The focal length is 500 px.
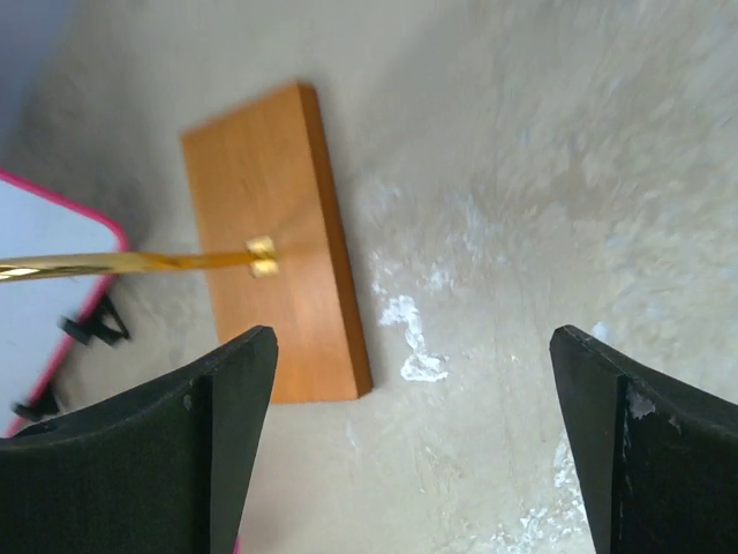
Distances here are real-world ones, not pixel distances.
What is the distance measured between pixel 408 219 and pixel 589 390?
215 mm

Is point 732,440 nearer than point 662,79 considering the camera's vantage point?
Yes

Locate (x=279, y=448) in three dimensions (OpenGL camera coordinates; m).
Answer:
(-0.069, -0.135, -0.399)

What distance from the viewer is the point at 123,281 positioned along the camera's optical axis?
0.488 metres

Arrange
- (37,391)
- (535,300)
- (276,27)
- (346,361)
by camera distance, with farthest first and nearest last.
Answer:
(37,391) > (276,27) > (346,361) > (535,300)

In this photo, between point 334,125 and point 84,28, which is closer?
point 334,125

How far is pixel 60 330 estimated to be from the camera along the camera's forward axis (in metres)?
0.483

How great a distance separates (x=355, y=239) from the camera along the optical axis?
0.341m

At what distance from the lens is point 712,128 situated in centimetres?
22.4

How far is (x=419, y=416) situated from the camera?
32.7 cm

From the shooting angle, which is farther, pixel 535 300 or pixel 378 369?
pixel 378 369

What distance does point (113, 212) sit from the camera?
48.7 centimetres

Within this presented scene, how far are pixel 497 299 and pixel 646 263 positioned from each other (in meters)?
0.083

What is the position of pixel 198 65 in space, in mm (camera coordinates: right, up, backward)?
(-132, 166, -408)

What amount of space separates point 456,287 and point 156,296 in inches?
11.38

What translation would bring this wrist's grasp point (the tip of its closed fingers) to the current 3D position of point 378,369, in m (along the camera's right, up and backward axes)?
(-0.006, -0.046, -0.192)

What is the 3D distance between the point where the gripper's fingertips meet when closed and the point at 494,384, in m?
0.167

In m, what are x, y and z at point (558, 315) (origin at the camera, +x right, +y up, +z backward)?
(0.107, -0.022, -0.272)

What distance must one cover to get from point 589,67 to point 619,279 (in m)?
0.112

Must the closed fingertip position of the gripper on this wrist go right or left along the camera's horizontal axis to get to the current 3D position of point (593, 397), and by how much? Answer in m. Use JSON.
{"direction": "right", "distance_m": 0.039}

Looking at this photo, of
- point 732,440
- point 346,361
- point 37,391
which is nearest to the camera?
point 732,440

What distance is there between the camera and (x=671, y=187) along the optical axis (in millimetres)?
235

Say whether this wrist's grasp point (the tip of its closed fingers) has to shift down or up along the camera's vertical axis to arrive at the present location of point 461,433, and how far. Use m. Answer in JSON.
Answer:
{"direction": "down", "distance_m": 0.081}

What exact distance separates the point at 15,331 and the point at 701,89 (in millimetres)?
559

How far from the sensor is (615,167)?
24.9 cm

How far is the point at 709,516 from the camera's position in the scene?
0.066 metres

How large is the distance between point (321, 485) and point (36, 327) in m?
0.302
